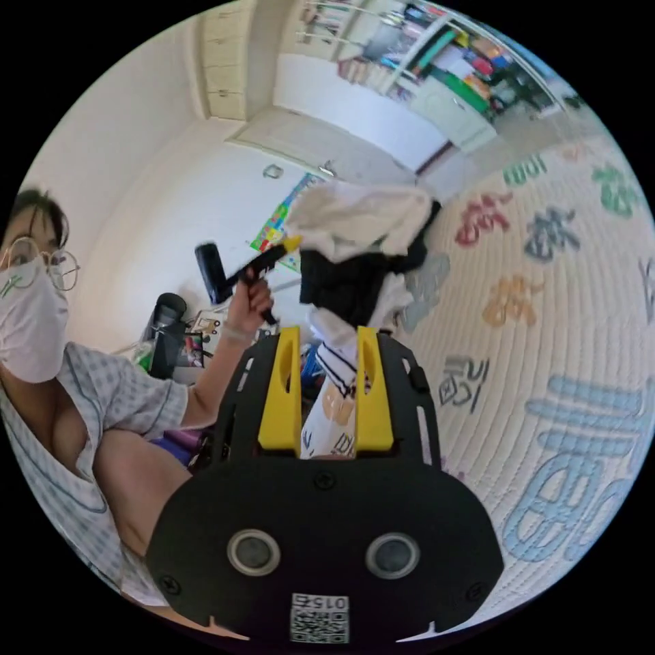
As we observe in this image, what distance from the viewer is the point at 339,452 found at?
229mm
